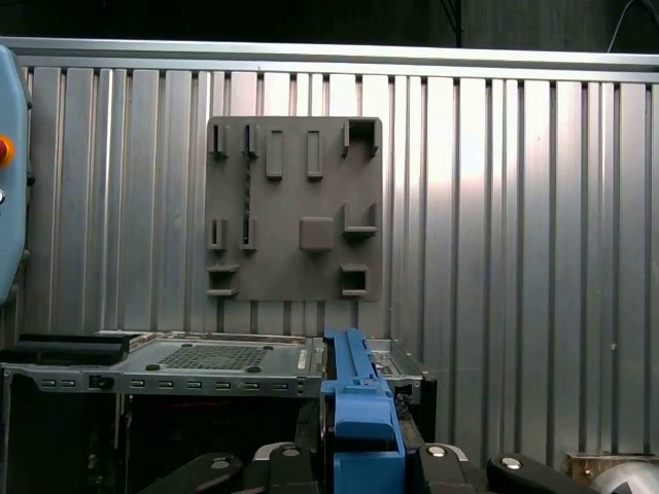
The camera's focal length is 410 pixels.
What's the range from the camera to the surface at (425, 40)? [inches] 51.7 in
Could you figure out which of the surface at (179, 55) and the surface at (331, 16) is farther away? The surface at (331, 16)
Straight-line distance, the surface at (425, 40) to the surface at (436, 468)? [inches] 57.0 in
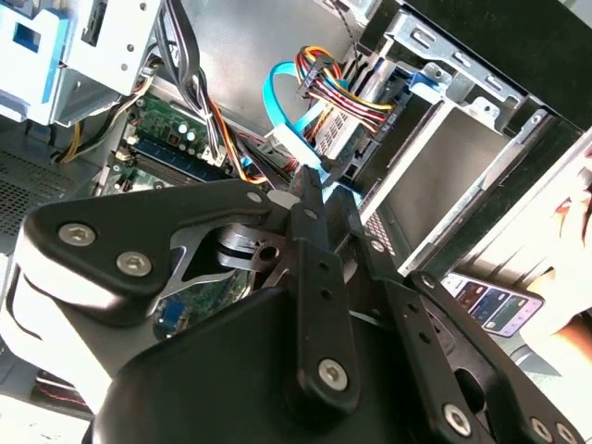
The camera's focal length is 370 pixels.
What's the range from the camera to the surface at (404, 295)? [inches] 3.9 in
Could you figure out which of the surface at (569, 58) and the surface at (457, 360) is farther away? The surface at (569, 58)
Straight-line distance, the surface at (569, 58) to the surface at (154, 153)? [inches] 11.9 in
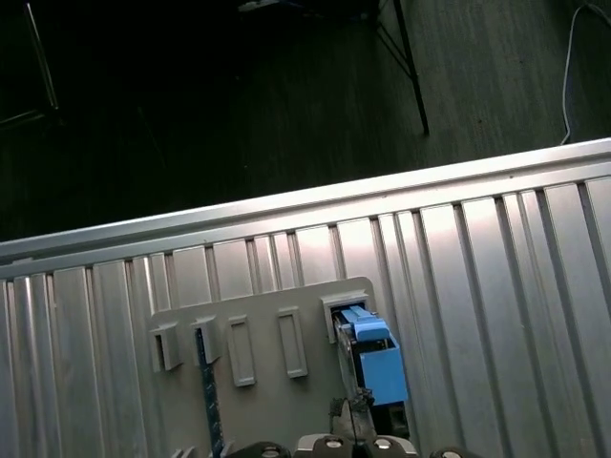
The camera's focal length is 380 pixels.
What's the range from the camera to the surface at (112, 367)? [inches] 13.6 in
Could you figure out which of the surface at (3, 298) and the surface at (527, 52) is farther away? The surface at (527, 52)
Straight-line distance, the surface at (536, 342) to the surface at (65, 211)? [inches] 50.2 in
